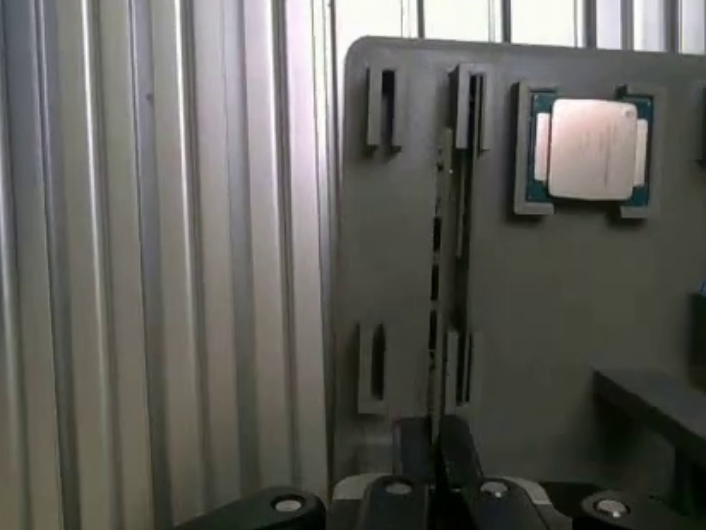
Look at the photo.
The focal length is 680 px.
Operator: Guess how far the point located at 544,328 is from the lens.
Robot: 29.9 centimetres from the camera.
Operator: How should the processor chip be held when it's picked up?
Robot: Gently, by its edges.
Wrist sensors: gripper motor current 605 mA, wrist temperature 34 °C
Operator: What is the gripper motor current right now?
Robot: 605 mA
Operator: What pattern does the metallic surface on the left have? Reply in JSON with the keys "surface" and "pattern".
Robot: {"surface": "metallic", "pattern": "parallel ridges"}
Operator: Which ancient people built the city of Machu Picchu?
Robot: The Inca.
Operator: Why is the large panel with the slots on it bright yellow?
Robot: It isn't yellow; it's grey.
